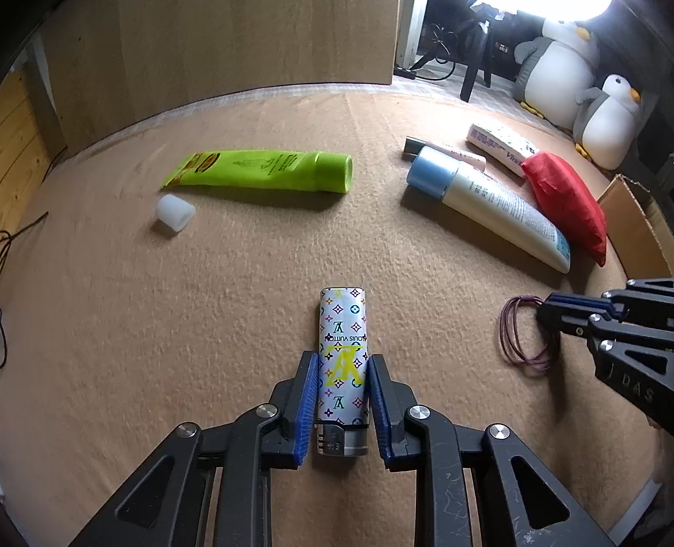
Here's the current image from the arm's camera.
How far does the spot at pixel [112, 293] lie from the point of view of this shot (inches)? 5.4 inches.
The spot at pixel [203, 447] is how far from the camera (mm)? The depth is 61 millimeters.
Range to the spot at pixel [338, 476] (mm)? Around 98 millimeters.
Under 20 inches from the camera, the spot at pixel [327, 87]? Yes
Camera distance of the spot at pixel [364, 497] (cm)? Looks like 9.2 centimeters.
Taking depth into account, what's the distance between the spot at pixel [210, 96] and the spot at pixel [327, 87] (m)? Close to 0.161 meters.
